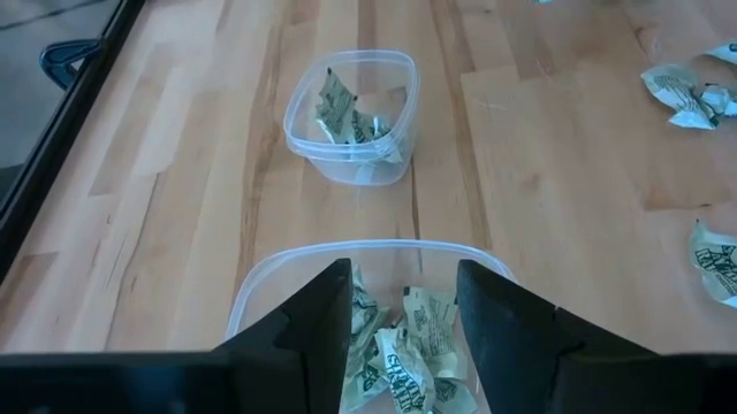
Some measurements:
Q1. how far is the hand from the flatter printed packet near (712, 247) at the finger tips
A1. Roughly 184 mm.

